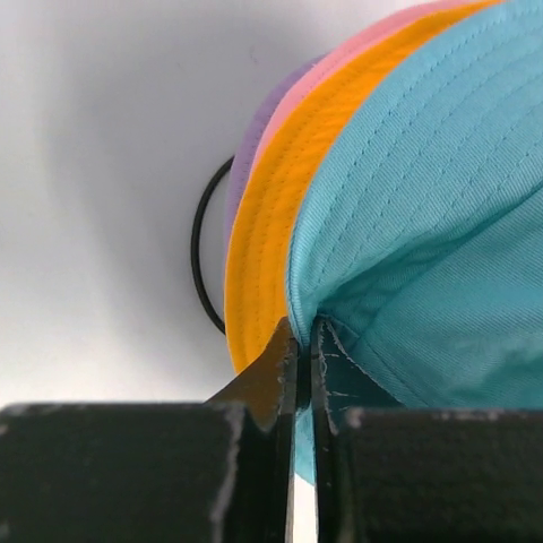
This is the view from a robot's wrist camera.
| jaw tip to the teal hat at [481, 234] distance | 0.08 m |
